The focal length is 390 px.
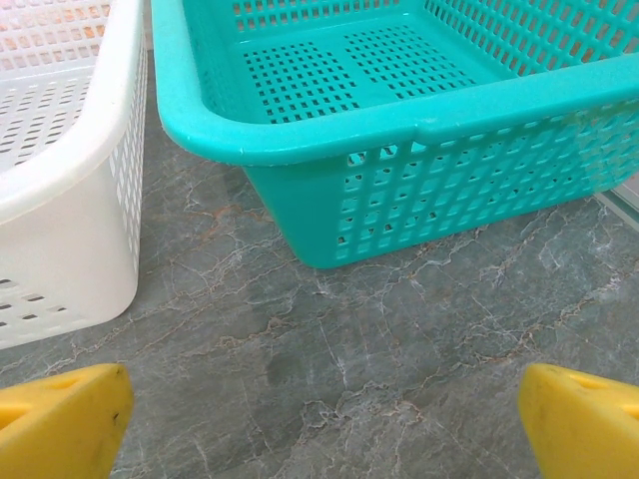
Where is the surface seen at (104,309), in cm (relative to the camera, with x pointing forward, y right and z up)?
(16.7, -9.5, -3.2)

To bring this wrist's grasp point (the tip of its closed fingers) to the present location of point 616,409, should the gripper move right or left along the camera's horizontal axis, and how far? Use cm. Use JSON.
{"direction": "right", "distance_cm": 5.1}

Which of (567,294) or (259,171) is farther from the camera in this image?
(567,294)

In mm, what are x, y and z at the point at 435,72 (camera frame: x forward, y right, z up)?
(321, 93, 135)

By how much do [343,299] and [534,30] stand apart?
23.8cm

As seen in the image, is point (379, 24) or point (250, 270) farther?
point (379, 24)

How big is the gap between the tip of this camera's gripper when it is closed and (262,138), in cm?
6.1

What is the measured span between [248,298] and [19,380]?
10.2 cm

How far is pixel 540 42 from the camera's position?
0.877 feet

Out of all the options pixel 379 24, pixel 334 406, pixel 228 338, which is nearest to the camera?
pixel 334 406

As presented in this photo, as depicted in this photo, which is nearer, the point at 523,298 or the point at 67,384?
the point at 67,384

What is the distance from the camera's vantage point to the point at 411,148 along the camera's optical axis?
0.121 meters

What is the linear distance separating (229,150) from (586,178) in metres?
0.178

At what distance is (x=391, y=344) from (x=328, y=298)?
36 mm

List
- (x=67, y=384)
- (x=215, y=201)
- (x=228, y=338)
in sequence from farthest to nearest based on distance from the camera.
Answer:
(x=215, y=201) → (x=228, y=338) → (x=67, y=384)

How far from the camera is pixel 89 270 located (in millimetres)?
140

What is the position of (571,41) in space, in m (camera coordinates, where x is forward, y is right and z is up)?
(0.247, 0.158, 0.125)

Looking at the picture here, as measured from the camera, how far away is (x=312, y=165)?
0.368ft

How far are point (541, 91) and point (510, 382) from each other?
0.113 m

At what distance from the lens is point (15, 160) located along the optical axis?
0.860 ft

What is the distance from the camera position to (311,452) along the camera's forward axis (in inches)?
5.66

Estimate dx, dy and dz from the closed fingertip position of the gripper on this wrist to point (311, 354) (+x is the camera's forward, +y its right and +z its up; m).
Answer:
(0.076, -0.006, -0.016)

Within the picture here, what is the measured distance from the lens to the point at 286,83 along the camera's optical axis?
1.049ft

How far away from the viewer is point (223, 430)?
0.493 feet

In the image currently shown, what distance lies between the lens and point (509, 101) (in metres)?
0.103

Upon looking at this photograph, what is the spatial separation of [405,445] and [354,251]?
81 millimetres

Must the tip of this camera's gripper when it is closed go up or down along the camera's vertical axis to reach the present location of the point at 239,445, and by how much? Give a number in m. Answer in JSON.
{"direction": "down", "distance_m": 0.044}
